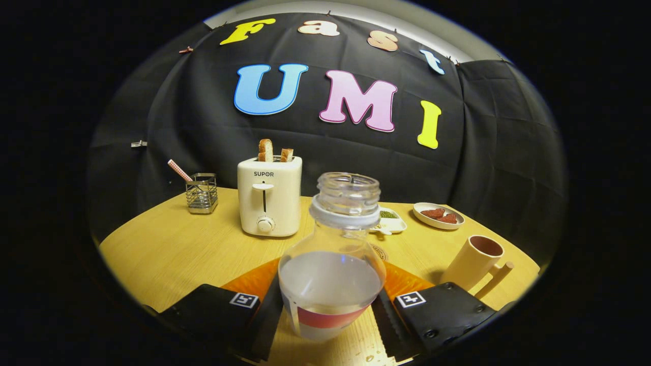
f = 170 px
Find the depth of the spot at pixel (x=362, y=120). Use cm. Just the number.

65.8

between the spot at pixel (x=283, y=86) and the spot at pixel (x=236, y=215) which is further from camera

spot at pixel (x=283, y=86)

Range to the spot at pixel (x=362, y=149)? Use cm. Just the number.

69.3

